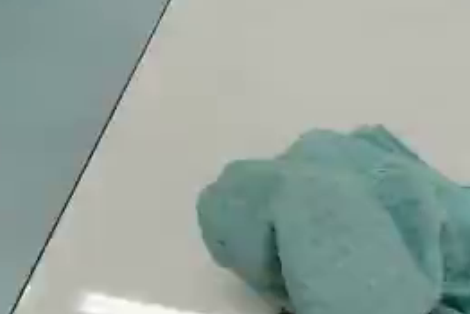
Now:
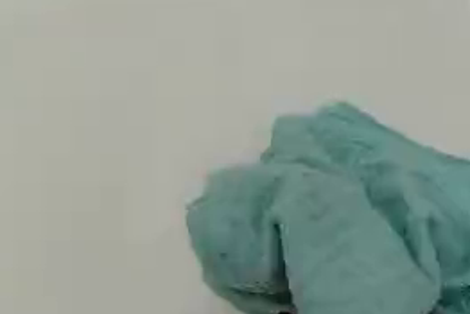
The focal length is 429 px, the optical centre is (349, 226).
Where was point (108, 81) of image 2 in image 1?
out of view
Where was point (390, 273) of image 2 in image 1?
moved
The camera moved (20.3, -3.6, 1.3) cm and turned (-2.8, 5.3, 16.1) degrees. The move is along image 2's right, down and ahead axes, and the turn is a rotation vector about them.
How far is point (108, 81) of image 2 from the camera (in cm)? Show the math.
In image 1: out of view, so can't triangulate
Estimated depth ~ 28.0 cm
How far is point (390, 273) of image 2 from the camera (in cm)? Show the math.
In image 1: it moved, so can't triangulate
Estimated depth ~ 14.2 cm
